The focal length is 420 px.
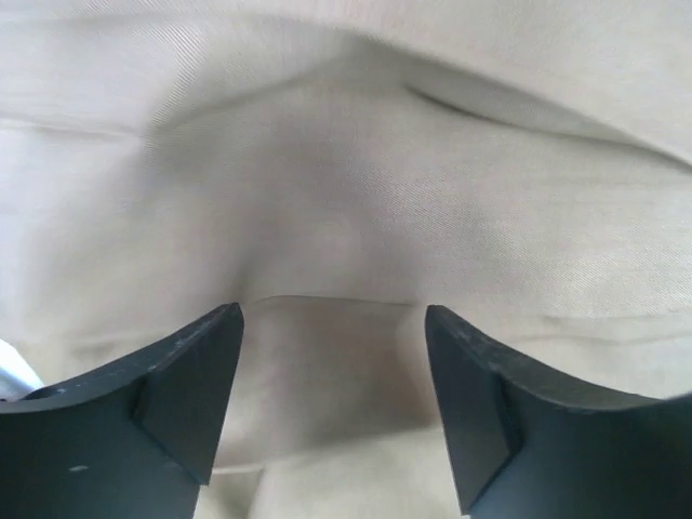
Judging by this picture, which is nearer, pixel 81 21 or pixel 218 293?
pixel 81 21

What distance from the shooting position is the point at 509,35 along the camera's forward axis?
127 mm

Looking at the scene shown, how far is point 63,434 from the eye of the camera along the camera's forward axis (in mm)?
62

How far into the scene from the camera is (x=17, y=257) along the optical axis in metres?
0.168

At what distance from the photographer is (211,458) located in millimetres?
134

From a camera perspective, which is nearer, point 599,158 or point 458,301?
point 599,158

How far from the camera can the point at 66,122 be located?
145mm

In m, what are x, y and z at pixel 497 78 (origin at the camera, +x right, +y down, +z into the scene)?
(0.047, -0.059, 0.132)

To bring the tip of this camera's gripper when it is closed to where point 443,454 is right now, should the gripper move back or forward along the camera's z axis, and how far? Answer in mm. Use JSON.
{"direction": "forward", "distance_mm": 49}

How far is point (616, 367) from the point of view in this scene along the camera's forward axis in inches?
6.82

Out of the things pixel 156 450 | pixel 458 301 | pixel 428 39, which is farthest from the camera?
pixel 458 301

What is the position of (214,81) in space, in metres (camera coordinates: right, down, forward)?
(-0.044, -0.060, 0.137)

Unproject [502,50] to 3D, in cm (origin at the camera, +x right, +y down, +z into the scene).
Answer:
(4.7, -6.6, 12.9)

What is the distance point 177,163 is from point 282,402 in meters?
0.111

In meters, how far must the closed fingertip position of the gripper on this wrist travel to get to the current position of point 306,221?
0.034

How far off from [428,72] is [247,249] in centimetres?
8.9

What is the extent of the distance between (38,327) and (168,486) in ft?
0.418

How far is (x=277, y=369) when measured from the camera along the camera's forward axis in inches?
7.23

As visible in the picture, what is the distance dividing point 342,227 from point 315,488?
0.460ft

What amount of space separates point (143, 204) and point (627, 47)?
169 mm

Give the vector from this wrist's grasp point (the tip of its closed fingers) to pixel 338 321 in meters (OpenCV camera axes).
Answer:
(0.002, 0.006, 0.022)

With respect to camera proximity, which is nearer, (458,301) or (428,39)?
(428,39)

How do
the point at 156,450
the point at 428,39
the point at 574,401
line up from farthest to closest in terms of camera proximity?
the point at 428,39 > the point at 156,450 > the point at 574,401

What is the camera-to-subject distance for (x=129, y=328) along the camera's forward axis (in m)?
0.179

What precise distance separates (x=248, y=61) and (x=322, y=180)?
4.4cm

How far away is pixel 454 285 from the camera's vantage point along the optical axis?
16.2cm

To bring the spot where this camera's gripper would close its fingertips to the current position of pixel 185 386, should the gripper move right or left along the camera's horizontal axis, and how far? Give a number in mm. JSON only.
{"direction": "left", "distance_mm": 36}
